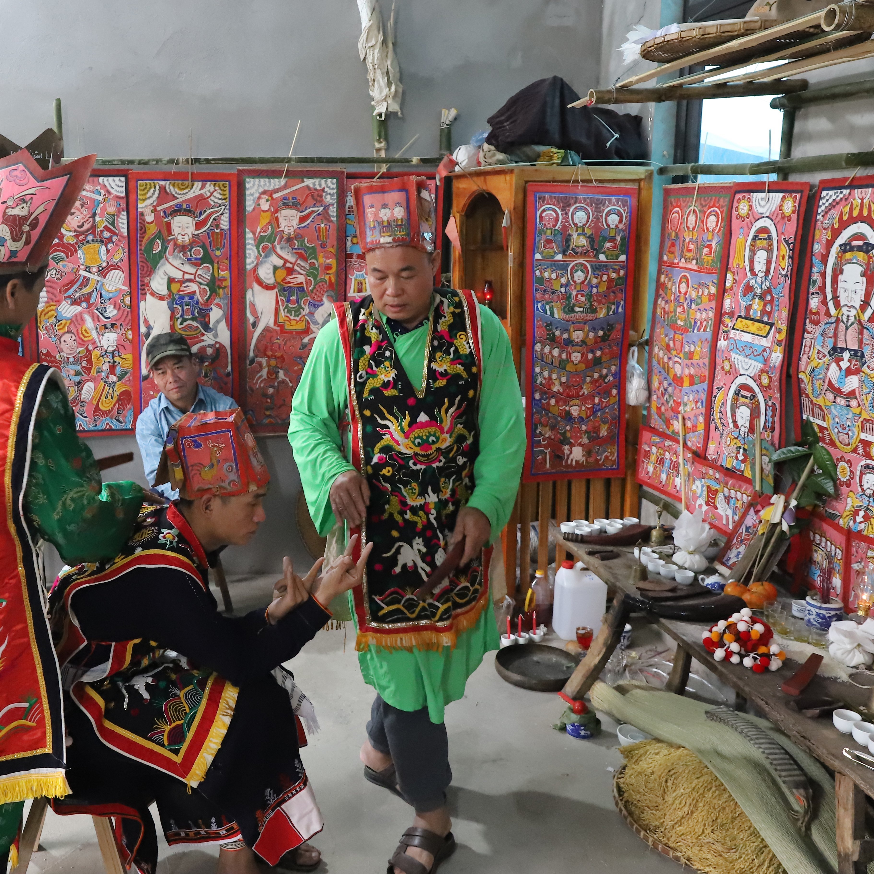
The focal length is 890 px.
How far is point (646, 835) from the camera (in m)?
2.70
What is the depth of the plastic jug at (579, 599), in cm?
393.0
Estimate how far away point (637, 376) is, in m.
3.96
